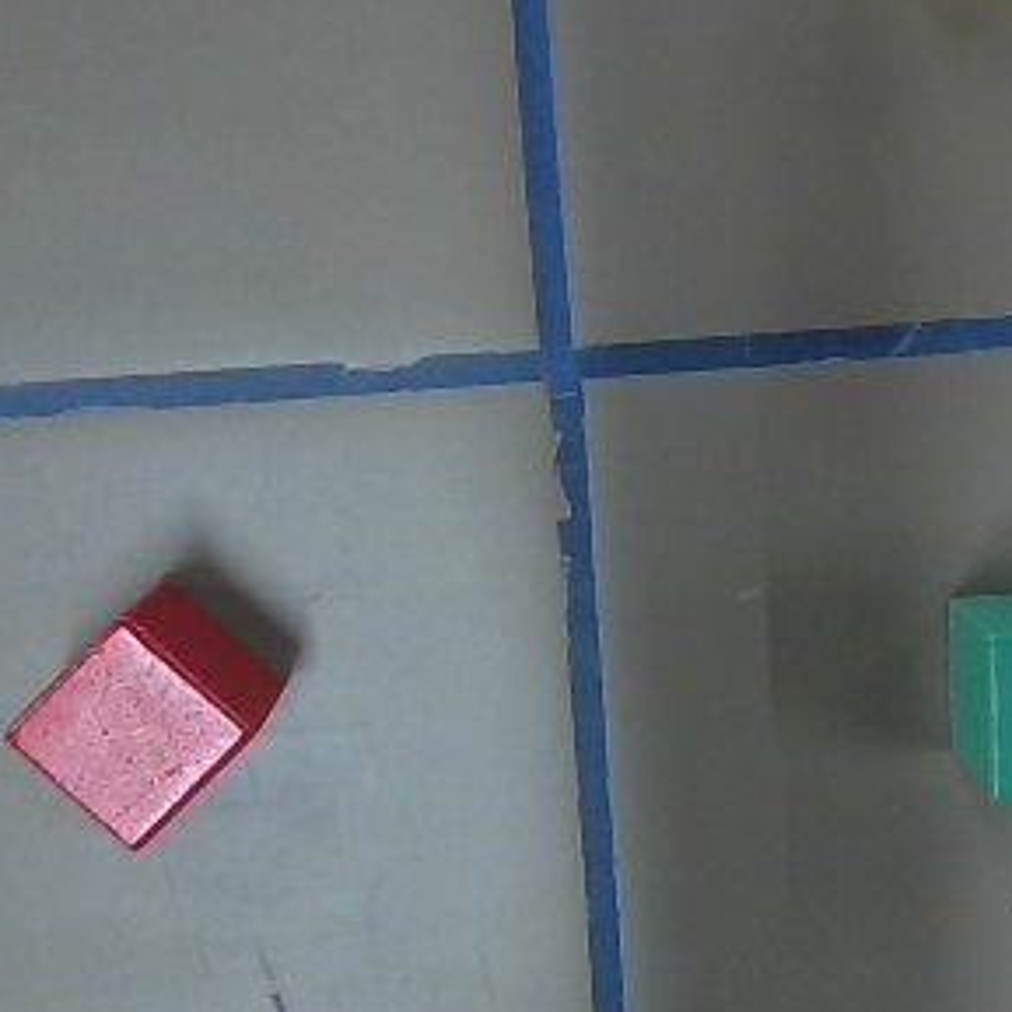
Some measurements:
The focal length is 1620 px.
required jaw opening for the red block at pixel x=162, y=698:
6 centimetres
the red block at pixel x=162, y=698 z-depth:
44 centimetres
